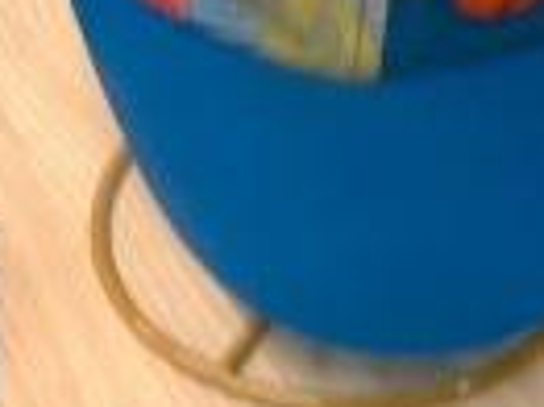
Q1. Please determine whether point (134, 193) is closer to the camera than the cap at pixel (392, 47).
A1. no

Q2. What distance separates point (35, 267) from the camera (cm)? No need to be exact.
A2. 28

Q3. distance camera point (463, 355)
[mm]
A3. 249

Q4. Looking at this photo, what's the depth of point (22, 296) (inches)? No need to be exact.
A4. 11

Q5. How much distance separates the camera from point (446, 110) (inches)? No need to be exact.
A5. 7

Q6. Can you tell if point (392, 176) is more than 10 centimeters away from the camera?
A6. yes

